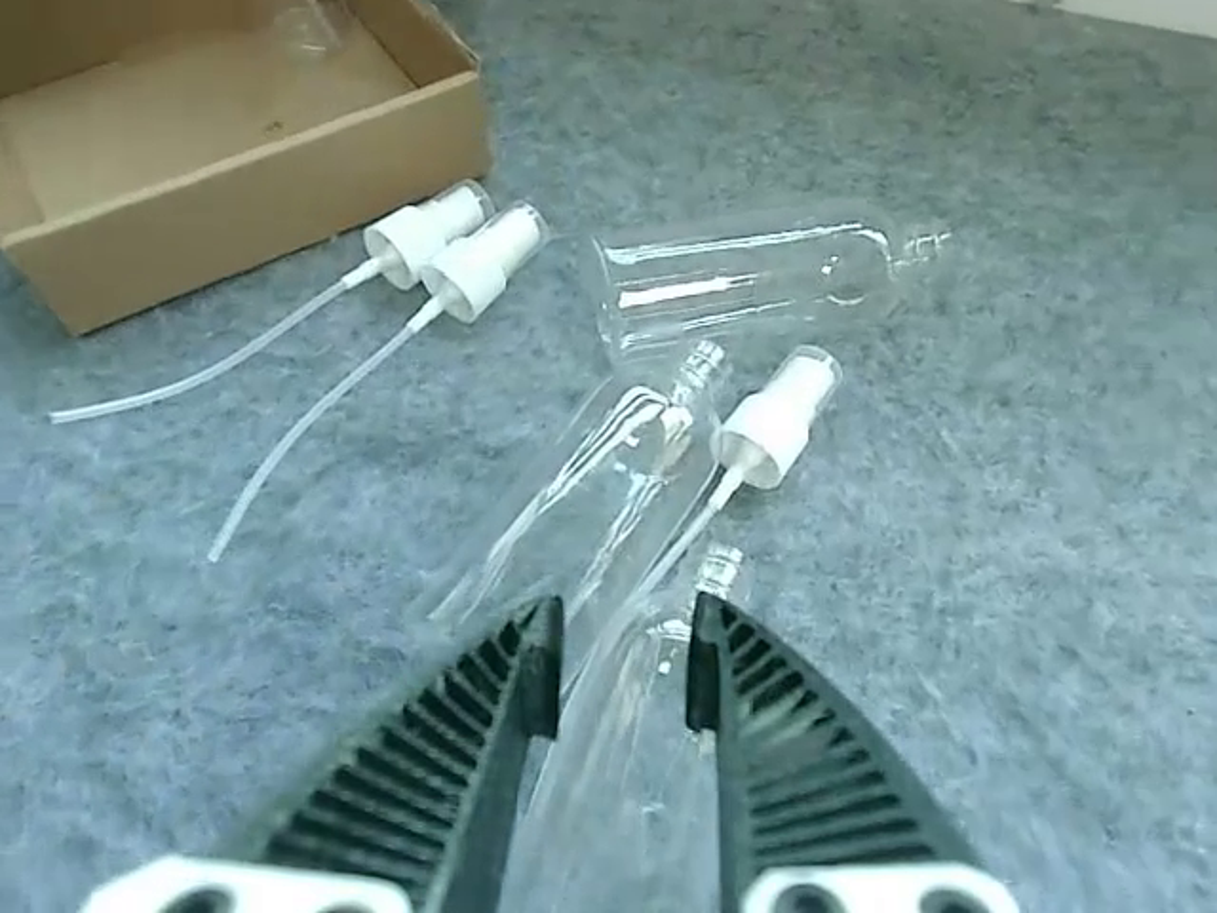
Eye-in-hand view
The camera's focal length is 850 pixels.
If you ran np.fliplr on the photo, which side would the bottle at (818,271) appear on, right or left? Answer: Left.
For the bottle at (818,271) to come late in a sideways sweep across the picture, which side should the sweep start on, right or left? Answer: Left.
